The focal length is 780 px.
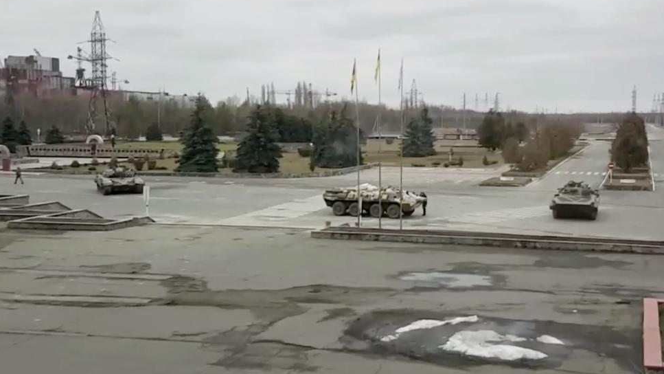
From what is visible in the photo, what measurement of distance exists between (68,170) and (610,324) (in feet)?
161

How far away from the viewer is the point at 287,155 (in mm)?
70229

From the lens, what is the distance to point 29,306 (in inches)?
444

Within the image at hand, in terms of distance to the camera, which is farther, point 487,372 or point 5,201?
point 5,201

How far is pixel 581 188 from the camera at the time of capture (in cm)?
2872

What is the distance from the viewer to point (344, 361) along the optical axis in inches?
326

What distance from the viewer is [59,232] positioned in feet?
67.4

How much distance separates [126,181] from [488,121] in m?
46.7

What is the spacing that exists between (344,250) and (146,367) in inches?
364

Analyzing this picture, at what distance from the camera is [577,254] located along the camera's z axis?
1614 cm

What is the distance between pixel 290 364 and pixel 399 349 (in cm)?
129

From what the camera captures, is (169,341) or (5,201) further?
(5,201)

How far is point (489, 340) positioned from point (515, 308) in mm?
1939

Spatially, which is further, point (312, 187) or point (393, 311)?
point (312, 187)

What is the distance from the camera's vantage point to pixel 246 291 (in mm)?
12309

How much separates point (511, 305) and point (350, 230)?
861cm

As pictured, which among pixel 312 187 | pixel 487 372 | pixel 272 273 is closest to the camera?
pixel 487 372

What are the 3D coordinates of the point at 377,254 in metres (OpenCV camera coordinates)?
(0.95, 1.42, 16.34)

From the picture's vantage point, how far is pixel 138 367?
809cm

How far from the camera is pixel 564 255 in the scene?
16060 millimetres

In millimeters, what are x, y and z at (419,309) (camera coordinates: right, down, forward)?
(1204, 1683, 10763)

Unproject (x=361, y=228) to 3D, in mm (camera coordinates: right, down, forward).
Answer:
(750, 1055, 19774)

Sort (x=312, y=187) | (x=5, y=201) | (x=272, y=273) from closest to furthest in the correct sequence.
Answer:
(x=272, y=273)
(x=5, y=201)
(x=312, y=187)
